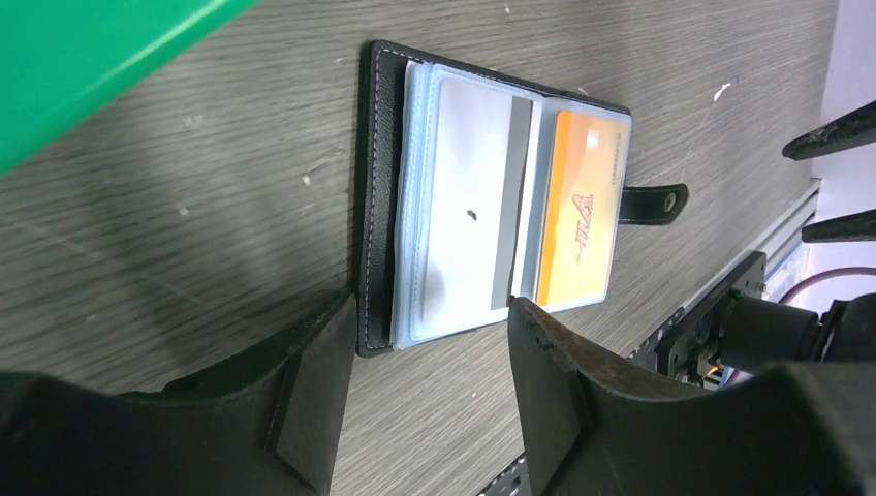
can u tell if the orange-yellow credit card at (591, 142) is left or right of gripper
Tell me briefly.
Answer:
Easy: right.
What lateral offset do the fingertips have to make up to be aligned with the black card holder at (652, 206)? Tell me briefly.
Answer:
Roughly 11.3 cm to the right.
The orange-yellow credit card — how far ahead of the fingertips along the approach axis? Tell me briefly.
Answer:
Still 8.5 cm.
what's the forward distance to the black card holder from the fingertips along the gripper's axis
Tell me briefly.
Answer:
8.2 cm forward.
